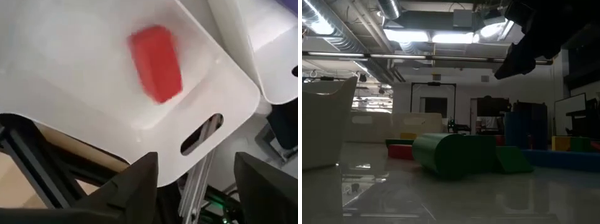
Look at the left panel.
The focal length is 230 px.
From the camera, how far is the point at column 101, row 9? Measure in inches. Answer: Approximately 8.0 in.
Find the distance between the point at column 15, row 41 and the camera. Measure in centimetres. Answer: Approximately 20.2 cm.
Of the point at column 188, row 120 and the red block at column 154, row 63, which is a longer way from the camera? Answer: The point at column 188, row 120.
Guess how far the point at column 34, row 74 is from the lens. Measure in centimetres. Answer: Approximately 21.9 cm.
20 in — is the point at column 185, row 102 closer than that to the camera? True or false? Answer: True.
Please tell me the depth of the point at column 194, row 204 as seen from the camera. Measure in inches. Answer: Approximately 10.4 in.
